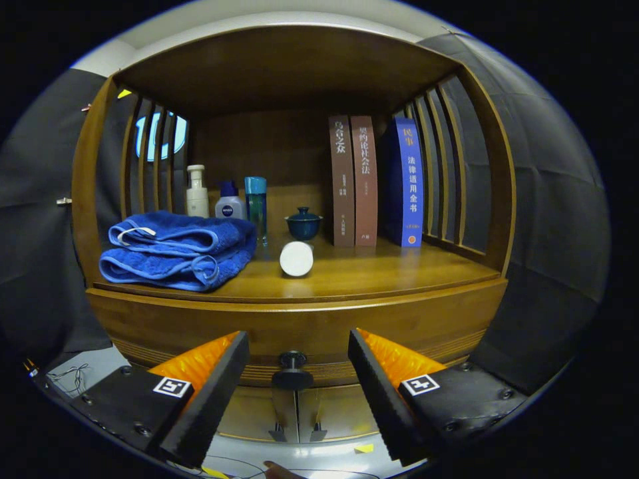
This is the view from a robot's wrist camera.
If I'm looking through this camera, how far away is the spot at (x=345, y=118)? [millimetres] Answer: Approximately 327 mm
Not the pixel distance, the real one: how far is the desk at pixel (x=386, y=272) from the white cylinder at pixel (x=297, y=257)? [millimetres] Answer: Approximately 104 mm
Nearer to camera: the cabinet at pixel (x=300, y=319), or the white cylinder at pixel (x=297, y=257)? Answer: The cabinet
